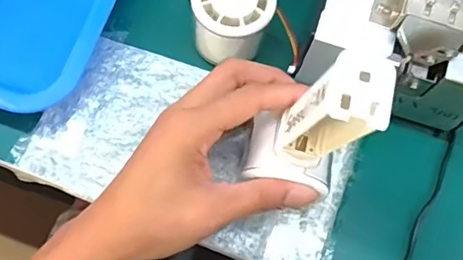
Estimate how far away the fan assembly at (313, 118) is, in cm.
27.2
